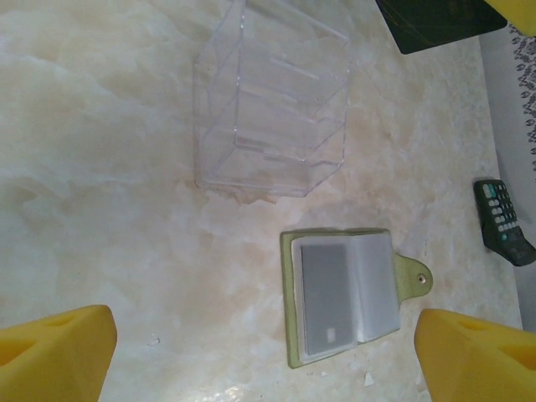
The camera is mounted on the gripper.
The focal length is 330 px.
Quick one, camera's view: which side of the dark card at column 435, row 20 is farther from the gripper, left or right? Right
Sweeping your gaze down the frame from its upper edge, which would you notice first, the dark card at column 435, row 20 or the grey card at column 326, row 296? The dark card
If y grows downward from the top of the photo, does the dark card at column 435, row 20 have a bigger y than the grey card at column 326, row 296? No
If the picture were rotated 90 degrees to the left, would the dark card at column 435, row 20 sit below or above the grey card at column 326, row 296? Above
